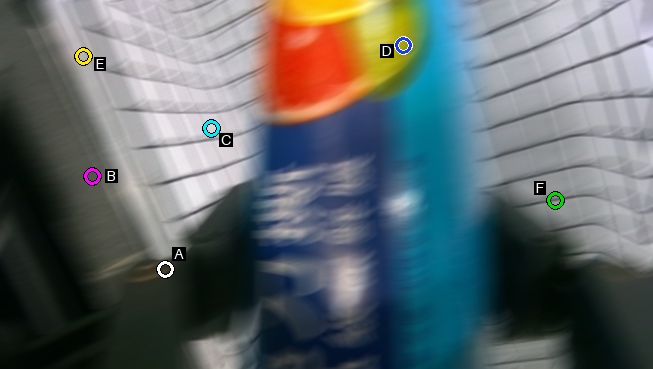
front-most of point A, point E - point A
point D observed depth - 56 mm
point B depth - 989 mm
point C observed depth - 166 mm
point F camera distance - 143 mm
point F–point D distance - 127 mm
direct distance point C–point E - 102 mm
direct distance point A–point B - 1135 mm
